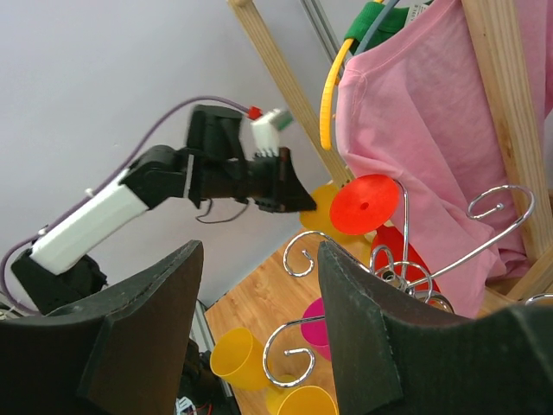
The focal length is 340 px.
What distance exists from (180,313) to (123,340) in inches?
1.72

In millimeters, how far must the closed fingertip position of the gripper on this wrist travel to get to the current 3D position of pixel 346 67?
236

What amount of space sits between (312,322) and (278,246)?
53.7cm

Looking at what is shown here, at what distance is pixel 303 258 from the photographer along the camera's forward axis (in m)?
0.877

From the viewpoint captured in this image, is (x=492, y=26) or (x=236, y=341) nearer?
(x=492, y=26)

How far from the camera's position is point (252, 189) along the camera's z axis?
486mm

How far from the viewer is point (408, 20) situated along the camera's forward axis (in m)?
0.331

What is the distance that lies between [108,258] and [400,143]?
77.7 cm

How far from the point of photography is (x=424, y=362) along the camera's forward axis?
5.2cm

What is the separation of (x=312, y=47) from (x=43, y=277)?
0.798 meters

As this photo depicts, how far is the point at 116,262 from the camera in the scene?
867mm

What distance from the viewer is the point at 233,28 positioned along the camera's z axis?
2.609ft

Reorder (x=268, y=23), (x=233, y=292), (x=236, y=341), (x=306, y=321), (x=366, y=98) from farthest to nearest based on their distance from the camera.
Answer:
1. (x=233, y=292)
2. (x=268, y=23)
3. (x=236, y=341)
4. (x=306, y=321)
5. (x=366, y=98)

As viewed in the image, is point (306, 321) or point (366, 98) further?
point (306, 321)

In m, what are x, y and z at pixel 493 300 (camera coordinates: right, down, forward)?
(0.330, 0.143, 0.499)

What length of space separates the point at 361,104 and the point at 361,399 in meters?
0.291

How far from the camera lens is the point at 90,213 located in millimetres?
455

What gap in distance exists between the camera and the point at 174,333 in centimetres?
10.9

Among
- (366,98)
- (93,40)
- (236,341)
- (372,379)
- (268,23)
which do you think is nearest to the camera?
(372,379)

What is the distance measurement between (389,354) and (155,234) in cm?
89.2

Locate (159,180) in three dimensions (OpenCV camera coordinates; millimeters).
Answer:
(-148, -32, 434)

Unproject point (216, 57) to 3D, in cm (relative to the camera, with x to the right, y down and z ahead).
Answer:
(-13.8, -35.4, 80.2)

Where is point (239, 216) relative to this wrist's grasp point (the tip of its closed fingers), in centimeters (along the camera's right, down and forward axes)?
(-9.1, 1.3, 81.4)

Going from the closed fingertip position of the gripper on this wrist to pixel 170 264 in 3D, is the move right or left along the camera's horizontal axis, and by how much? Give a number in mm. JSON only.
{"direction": "left", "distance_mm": 28}

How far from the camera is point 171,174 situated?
431mm

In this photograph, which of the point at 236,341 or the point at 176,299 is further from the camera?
the point at 236,341

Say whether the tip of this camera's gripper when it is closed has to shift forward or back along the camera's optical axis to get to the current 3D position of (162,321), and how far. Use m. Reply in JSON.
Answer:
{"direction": "back", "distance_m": 0.052}
